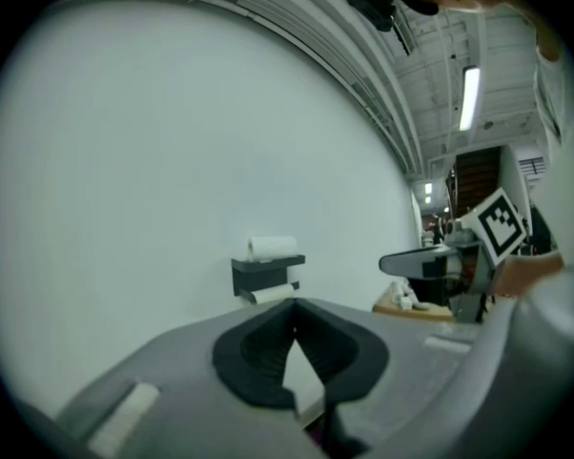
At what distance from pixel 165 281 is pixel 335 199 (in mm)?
655

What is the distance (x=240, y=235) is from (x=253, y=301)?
0.158m

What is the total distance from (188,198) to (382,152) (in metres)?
2.045

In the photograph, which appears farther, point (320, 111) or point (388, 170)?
point (388, 170)

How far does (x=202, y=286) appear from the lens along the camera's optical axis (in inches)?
10.99

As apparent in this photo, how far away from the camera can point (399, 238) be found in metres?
1.488

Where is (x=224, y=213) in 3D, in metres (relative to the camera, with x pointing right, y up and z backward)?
(-0.149, 0.039, -0.327)

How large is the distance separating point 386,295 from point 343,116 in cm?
140.0

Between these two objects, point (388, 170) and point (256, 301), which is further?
point (388, 170)

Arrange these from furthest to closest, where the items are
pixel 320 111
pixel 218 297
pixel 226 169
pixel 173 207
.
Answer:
pixel 320 111 → pixel 226 169 → pixel 218 297 → pixel 173 207

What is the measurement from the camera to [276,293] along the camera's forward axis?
0.969 feet

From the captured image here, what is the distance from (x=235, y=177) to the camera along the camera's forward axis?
351 millimetres

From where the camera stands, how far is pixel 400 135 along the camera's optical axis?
1.439 metres

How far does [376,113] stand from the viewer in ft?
4.131

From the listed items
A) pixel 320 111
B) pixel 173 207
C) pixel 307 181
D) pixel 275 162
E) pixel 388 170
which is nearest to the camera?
pixel 173 207

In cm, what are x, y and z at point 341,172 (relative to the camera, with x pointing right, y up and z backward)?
(28.6, 29.9, -69.8)

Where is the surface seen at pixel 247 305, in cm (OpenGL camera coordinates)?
(-10.1, -19.6, -33.7)

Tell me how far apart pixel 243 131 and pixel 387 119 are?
1978mm

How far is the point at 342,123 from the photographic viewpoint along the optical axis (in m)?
0.824

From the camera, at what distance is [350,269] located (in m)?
0.660

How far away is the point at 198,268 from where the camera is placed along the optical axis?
0.917 feet

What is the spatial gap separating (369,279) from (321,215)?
58.7cm

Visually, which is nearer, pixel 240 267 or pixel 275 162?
pixel 240 267
